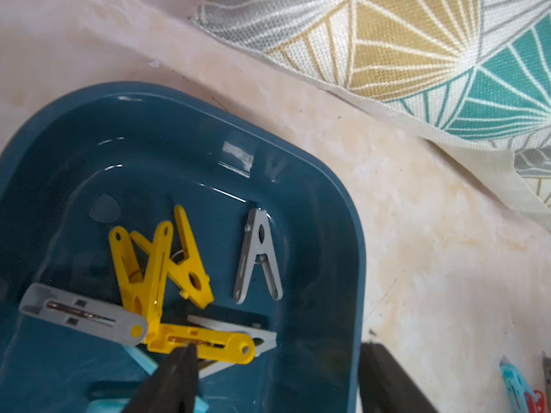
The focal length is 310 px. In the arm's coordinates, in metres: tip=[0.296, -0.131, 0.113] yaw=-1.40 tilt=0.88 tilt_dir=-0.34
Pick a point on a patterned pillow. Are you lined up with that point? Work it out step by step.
Patterned pillow: at (485, 26)
Where the gripper would land if it went straight down: (197, 327)
Error right in the image ≈ 0.109 m
Error up in the image ≈ 0.140 m
Image right, in the arm's axes = (cos(yaw), sin(yaw)) = (cos(-1.40), sin(-1.40)) = (0.170, -0.985)
Image up, in the arm's axes = (-sin(yaw), cos(yaw)) = (0.985, 0.170)
Move = error right · image right + error up · image up = 0.109 · (0.170, -0.985) + 0.140 · (0.985, 0.170) = (0.156, -0.084) m
New position = tip + move = (0.296, -0.131) + (0.156, -0.084) = (0.452, -0.215) m
Distance to move = √(0.156² + (-0.084)²) = 0.177 m
Lined up (within 0.02 m)? 0.177 ≥ 0.02, so no
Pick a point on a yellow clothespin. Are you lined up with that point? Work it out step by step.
Yellow clothespin: at (187, 274)
Where the gripper would land if it went straight down: (197, 327)
Error right in the image ≈ -0.006 m
Error up in the image ≈ 0.024 m
Image right, in the arm's axes = (cos(yaw), sin(yaw)) = (cos(-1.40), sin(-1.40)) = (0.170, -0.985)
Image up, in the arm's axes = (-sin(yaw), cos(yaw)) = (0.985, 0.170)
Move = error right · image right + error up · image up = -0.006 · (0.170, -0.985) + 0.024 · (0.985, 0.170) = (0.023, 0.010) m
New position = tip + move = (0.296, -0.131) + (0.023, 0.010) = (0.319, -0.121) m
Distance to move = √(0.023² + 0.010²) = 0.025 m
Lined up (within 0.02 m)? 0.025 ≥ 0.02, so no
